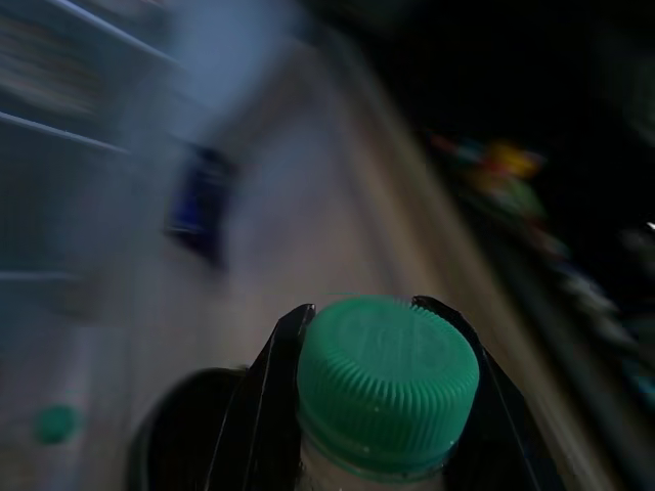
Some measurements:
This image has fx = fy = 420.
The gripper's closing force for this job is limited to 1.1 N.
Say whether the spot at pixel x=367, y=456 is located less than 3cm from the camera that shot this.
No
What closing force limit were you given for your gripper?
My gripper's closing force is limited to 1.1 N.
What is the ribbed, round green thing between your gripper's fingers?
A bottle cap
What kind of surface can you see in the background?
There is a pale, blurry surface in dim light, with a dark area beside it.
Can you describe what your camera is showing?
My dark gripper fingers are around a bottle with a green cap, in front of a dim, blurred background with a pale surface, a dark blue item and some colorful things off to one side.
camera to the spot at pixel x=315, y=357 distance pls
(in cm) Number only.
6.5
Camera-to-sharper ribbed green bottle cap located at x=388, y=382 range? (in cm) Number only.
6.1
